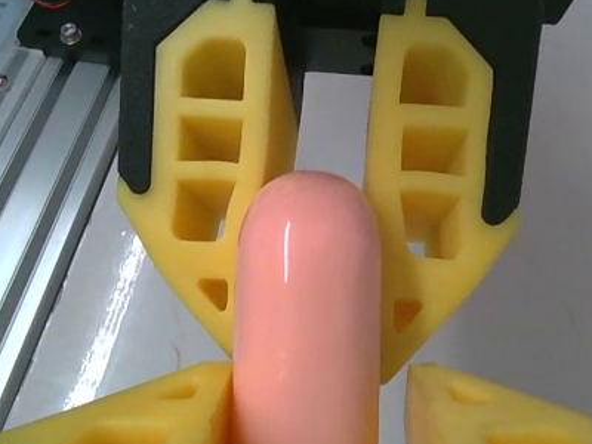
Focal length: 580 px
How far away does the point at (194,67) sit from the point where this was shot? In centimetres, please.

around 9.8 centimetres

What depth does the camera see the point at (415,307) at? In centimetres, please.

around 9.5 centimetres

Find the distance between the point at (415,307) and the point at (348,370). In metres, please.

around 0.023 metres

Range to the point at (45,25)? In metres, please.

around 0.357 metres

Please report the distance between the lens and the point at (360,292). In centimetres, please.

around 7.8 centimetres

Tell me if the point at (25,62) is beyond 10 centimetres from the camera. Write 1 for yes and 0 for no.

1

